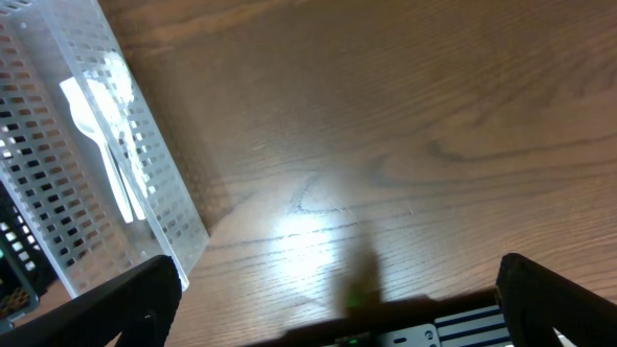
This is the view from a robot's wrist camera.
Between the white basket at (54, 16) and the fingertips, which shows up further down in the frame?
the fingertips
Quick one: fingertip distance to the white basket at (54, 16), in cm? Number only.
33.7
